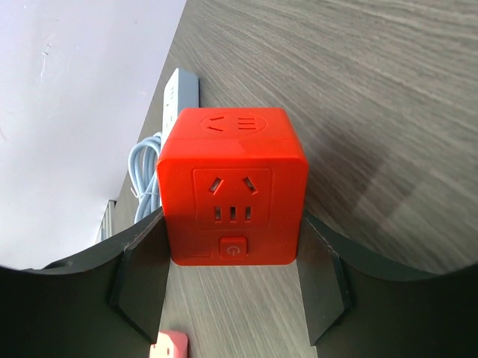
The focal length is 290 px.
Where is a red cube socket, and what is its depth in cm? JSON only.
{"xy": [233, 167], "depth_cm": 11.2}
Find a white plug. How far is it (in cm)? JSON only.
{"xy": [181, 89], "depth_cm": 31.6}
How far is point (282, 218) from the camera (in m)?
0.12
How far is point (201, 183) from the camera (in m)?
0.12
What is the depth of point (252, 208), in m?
0.12
